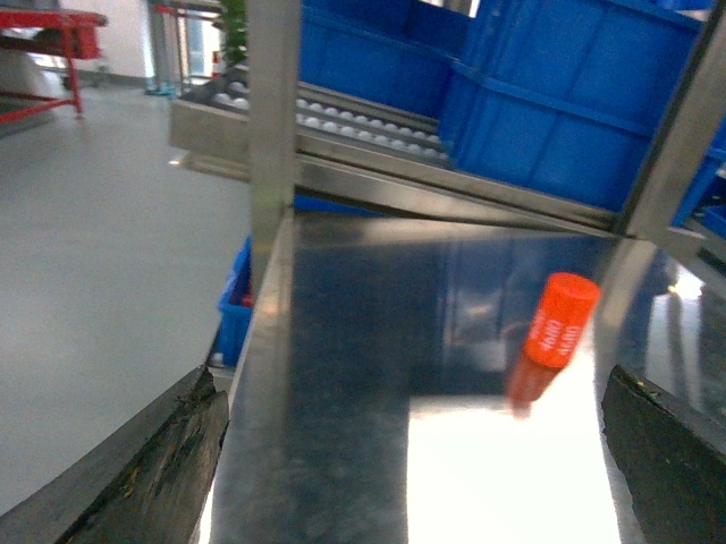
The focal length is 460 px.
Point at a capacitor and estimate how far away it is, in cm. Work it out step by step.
Location: (562, 321)
Edges: (545, 366), (578, 274)
Size in the image = sqrt((578 - 545)**2 + (366 - 274)**2) = 98 px
Physical size ~ 9.3 cm
Depth = focal length * physical size / size in the image = 460 * 9.3 / 98 = 43.7 cm
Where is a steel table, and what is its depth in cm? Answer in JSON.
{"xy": [342, 341], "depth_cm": 44.4}
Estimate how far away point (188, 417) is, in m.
0.08
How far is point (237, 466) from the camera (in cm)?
30.6
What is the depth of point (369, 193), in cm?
73.0
